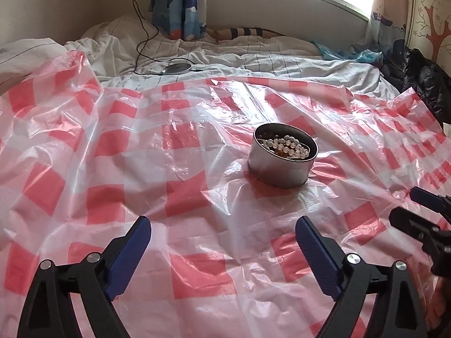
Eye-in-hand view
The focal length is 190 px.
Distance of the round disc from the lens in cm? 57.1
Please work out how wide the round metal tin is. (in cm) 8.7
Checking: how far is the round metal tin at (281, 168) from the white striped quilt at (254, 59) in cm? 61.1
